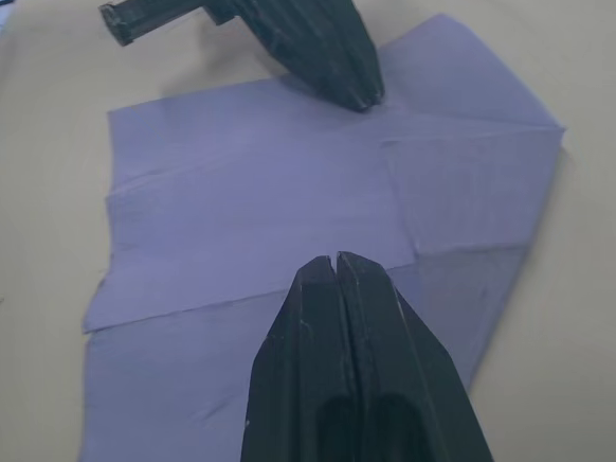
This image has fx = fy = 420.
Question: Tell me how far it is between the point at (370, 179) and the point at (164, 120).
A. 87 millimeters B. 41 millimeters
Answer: A. 87 millimeters

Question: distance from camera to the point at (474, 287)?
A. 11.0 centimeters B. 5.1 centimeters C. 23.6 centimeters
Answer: A. 11.0 centimeters

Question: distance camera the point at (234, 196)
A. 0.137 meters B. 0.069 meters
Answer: A. 0.137 meters

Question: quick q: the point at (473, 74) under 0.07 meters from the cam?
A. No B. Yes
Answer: A. No

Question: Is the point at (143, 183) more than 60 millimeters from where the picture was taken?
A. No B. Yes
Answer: B. Yes

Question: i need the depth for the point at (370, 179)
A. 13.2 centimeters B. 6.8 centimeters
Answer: A. 13.2 centimeters

